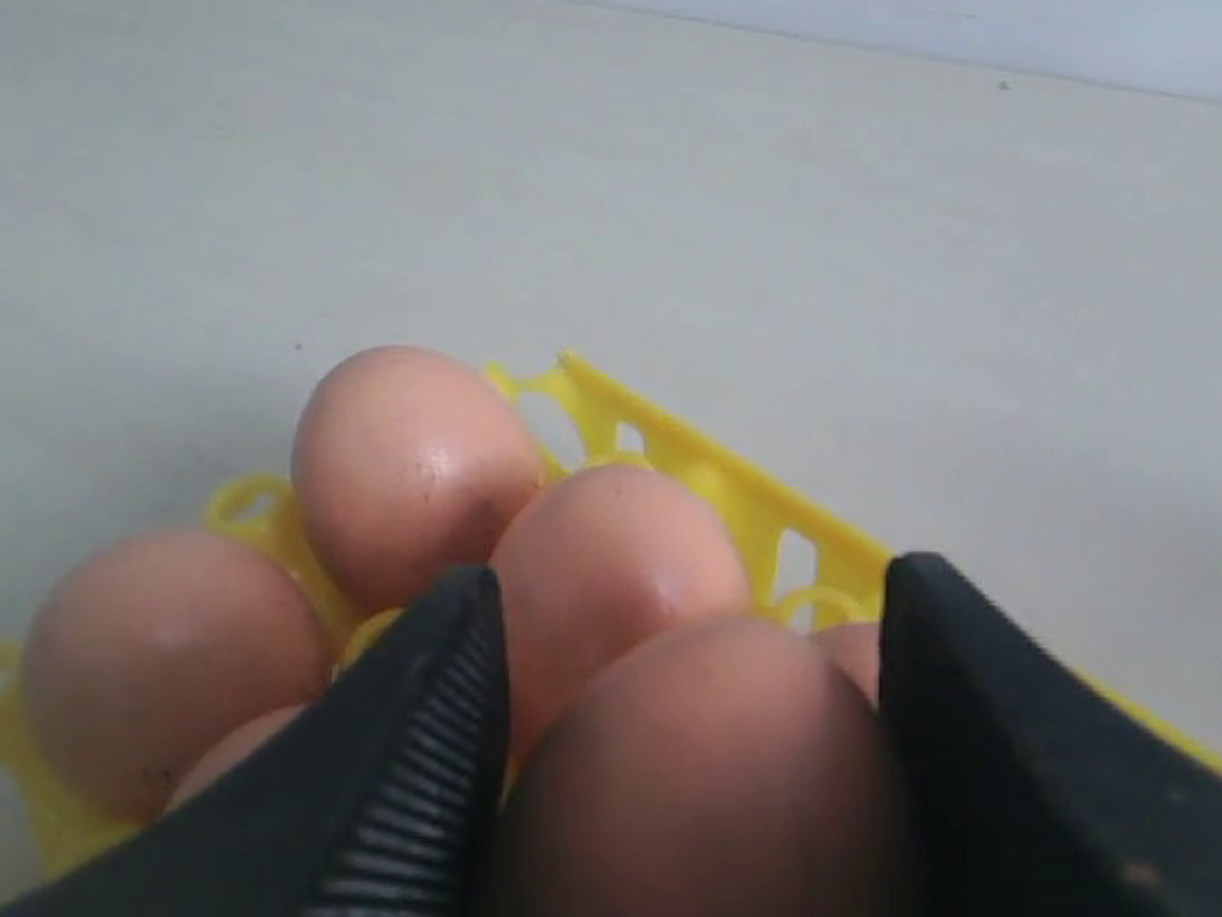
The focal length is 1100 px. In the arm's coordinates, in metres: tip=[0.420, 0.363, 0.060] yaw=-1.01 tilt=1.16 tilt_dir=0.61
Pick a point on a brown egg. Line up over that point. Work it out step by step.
Brown egg: at (714, 785)
Going straight down, the gripper lands: below the picture
Gap right in the picture ~ 0.003 m
Gap up in the picture ~ -0.022 m, after correcting for the viewing angle (in raw pixels, the point is above the landing spot)
Picture right, in the arm's axes = (cos(yaw), sin(yaw)) = (cos(-1.01), sin(-1.01)) = (0.532, -0.847)
Picture up, in the arm's axes = (-sin(yaw), cos(yaw)) = (0.847, 0.532)
Move = gap right * picture right + gap up * picture up = 0.003 * (0.532, -0.847) + (-0.022) * (0.847, 0.532) = (-0.017, -0.014) m
New position = tip + move = (0.420, 0.363) + (-0.017, -0.014) = (0.403, 0.349) m
Distance to move = sqrt((-0.017)**2 + (-0.014)**2) = 0.022 m
Lined up already (within 0.02 m)? 0.022 >= 0.02, so no
